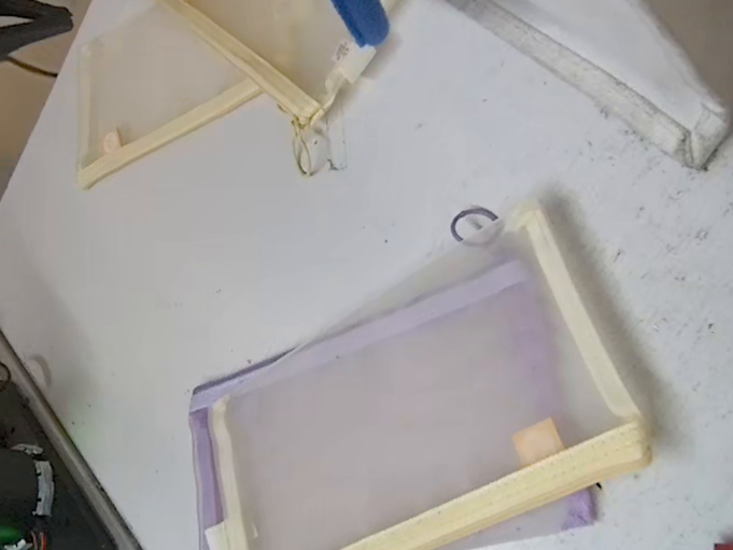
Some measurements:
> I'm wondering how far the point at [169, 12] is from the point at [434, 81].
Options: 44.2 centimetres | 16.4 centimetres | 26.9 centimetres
26.9 centimetres
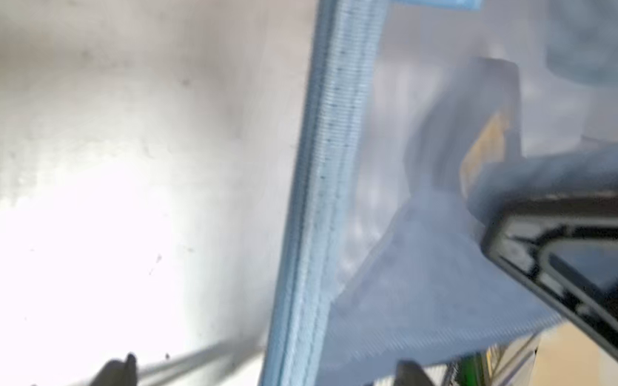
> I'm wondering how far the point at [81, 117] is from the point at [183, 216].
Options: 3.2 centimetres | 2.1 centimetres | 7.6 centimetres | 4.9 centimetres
4.9 centimetres
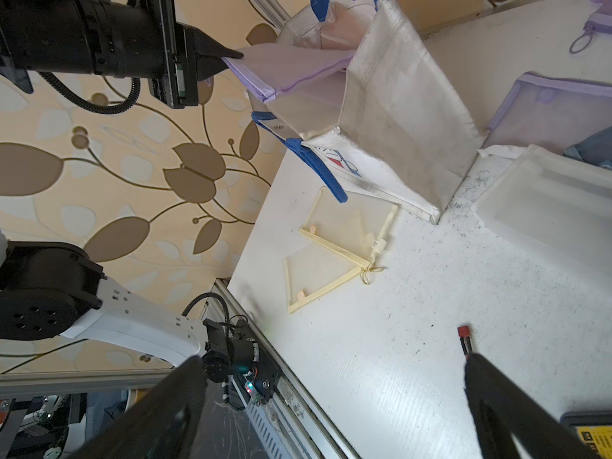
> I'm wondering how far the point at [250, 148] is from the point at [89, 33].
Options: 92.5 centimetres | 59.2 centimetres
59.2 centimetres
